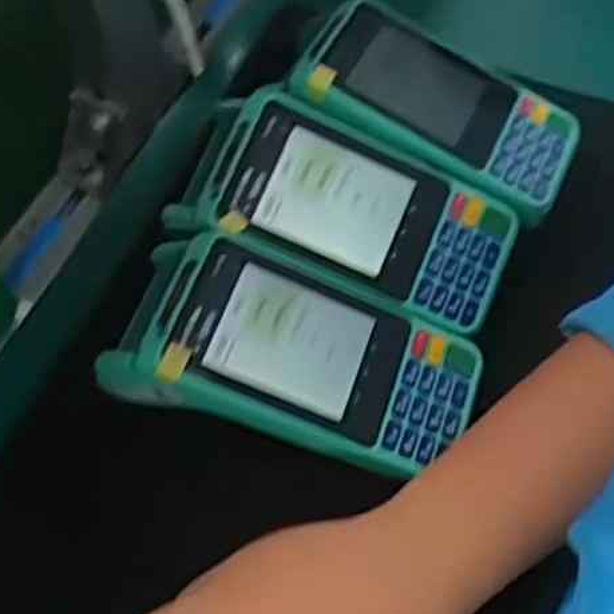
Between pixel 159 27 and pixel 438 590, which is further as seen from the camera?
pixel 159 27

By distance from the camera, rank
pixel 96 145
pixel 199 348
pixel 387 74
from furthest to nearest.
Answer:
pixel 96 145 → pixel 387 74 → pixel 199 348

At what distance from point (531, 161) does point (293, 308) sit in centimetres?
15.7

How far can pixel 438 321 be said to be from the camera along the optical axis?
39.6cm

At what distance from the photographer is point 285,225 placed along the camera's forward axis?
39.3 centimetres

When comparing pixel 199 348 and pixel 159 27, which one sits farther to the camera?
pixel 159 27

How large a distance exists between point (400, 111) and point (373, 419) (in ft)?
0.543

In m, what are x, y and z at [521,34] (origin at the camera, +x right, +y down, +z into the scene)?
(0.291, -0.372, 1.102)

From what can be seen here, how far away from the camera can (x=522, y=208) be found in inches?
16.45

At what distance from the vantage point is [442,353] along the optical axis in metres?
0.387

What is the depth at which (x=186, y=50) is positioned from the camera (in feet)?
1.574

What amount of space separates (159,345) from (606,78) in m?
0.934

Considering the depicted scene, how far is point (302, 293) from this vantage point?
382 mm

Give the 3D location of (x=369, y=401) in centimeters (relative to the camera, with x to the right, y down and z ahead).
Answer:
(2.9, 4.3, 37.1)

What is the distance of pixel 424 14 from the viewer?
3.924ft

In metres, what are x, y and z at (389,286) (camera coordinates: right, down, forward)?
(0.041, -0.010, 0.401)

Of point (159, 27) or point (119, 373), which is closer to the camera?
point (119, 373)

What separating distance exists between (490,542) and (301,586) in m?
0.076

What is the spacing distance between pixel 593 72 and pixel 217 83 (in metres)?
0.751

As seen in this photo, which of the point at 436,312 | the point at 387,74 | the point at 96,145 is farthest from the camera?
the point at 96,145

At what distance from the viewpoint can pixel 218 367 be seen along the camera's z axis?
35.8 centimetres

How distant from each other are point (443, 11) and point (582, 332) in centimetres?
85.6

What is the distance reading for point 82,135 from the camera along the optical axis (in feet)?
1.585
